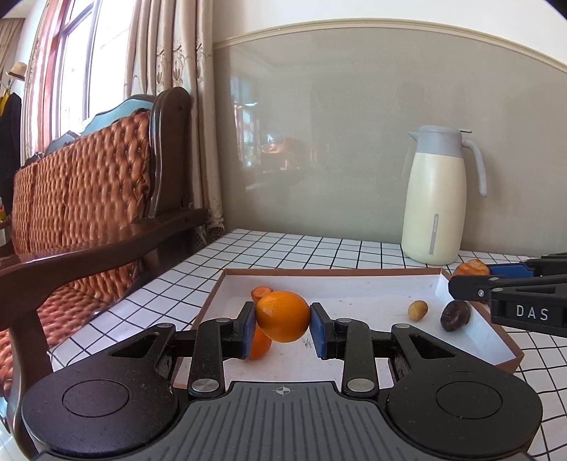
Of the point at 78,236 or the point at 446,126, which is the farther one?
the point at 78,236

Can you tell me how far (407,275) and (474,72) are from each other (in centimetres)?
54.8

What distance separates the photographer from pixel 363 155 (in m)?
0.595

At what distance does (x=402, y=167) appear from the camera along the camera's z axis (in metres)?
0.570

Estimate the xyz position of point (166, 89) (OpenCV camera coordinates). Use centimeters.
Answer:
(-33.7, -45.0, 61.7)

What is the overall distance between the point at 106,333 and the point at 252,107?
2.056 ft

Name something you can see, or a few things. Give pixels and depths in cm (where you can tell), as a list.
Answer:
- dark round fruit (455, 315): 27.3 cm
- small tan fruit (417, 310): 30.8 cm
- wooden bench (88, 199): 65.8 cm
- carrot stub (261, 292)
- shallow white tray (332, 271): 37.1 cm

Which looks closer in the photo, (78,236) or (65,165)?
(78,236)

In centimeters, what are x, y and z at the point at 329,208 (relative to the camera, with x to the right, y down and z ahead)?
(11.7, -9.3, 66.5)

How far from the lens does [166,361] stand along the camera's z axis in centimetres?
7.6

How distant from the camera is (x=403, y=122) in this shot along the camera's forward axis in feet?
1.753

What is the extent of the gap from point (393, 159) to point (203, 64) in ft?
1.853

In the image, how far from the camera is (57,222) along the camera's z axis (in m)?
0.755

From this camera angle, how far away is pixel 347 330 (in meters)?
0.096

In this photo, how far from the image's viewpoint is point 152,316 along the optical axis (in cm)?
33.9

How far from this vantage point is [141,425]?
0.137 ft

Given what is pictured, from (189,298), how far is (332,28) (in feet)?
2.295

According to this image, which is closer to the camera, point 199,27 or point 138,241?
point 138,241
